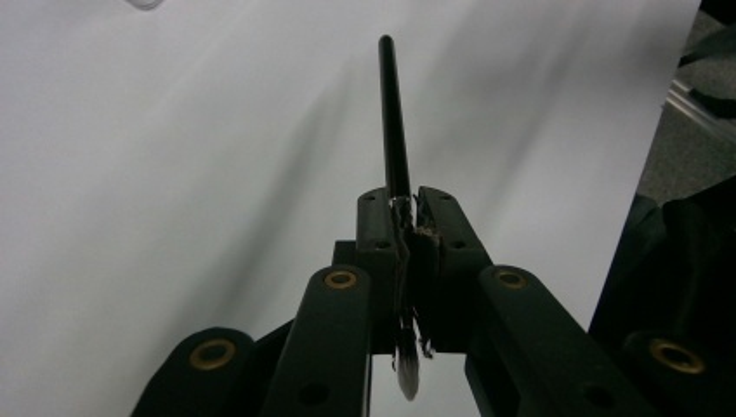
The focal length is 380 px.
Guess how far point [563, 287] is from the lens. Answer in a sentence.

From where the picture was taken, point [563, 287] is about 23.4 centimeters away.

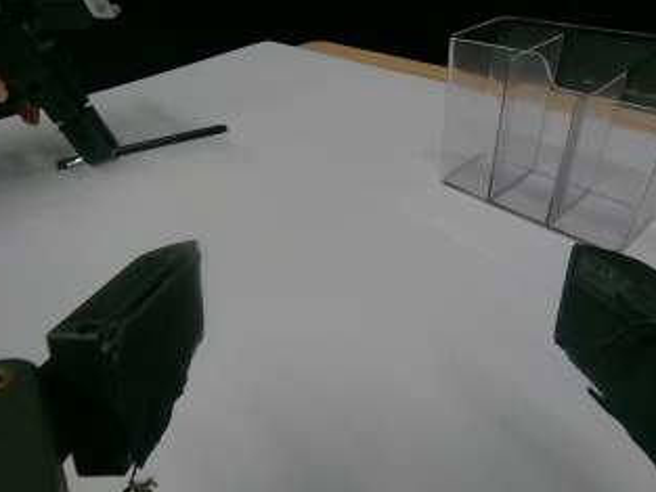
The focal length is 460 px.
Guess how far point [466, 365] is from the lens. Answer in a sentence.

From where the picture was taken, point [466, 365] is about 20.7 centimeters away.

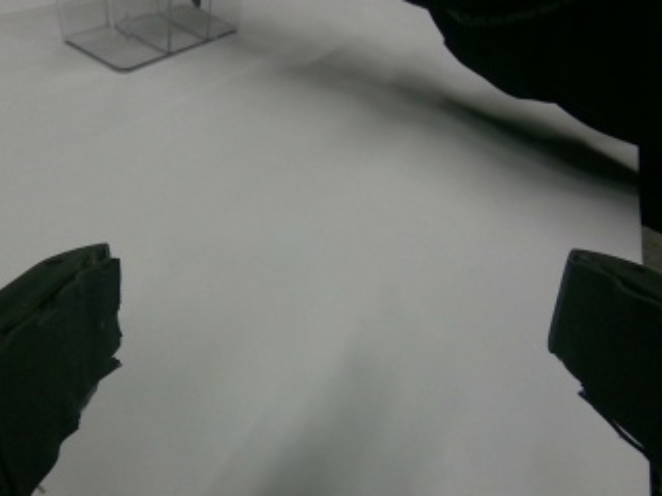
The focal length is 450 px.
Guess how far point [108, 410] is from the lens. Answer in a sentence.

From where the picture was taken, point [108, 410] is about 13.9 centimeters away.

